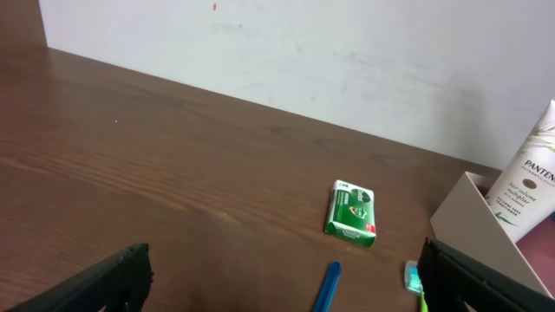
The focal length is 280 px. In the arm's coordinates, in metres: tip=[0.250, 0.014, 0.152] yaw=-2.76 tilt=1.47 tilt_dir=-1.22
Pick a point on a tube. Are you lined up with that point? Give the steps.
Tube: at (521, 194)
Spot straight below the gripper: below the image
Gap right in the image ≈ 0.276 m
Gap up in the image ≈ 0.165 m
Image right, in the arm's axes = (cos(yaw), sin(yaw)) = (cos(-2.76), sin(-2.76)) = (-0.928, -0.372)
Image up, in the arm's axes = (-sin(yaw), cos(yaw)) = (0.372, -0.928)
Move = gap right × image right + gap up × image up = 0.276 × (-0.928, -0.372) + 0.165 × (0.372, -0.928) = (-0.195, -0.256) m
Target = tip + move = (0.250, 0.014) + (-0.195, -0.256) = (0.055, -0.242) m
Distance to move = √((-0.195)² + (-0.256)²) = 0.322 m
Lined up (within 0.02 m)? 0.322 ≥ 0.02, so no
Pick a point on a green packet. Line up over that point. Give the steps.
Green packet: at (349, 222)
Spot straight below the gripper: below the image
Gap right in the image ≈ 0.122 m
Gap up in the image ≈ 0.176 m
Image right, in the arm's axes = (cos(yaw), sin(yaw)) = (cos(-2.76), sin(-2.76)) = (-0.928, -0.372)
Image up, in the arm's axes = (-sin(yaw), cos(yaw)) = (0.372, -0.928)
Move = gap right × image right + gap up × image up = 0.122 × (-0.928, -0.372) + 0.176 × (0.372, -0.928) = (-0.048, -0.209) m
Target = tip + move = (0.250, 0.014) + (-0.048, -0.209) = (0.202, -0.195) m
Distance to move = √((-0.048)² + (-0.209)²) = 0.214 m
Lined up before moving (within 0.02 m)? 0.214 ≥ 0.02, so no
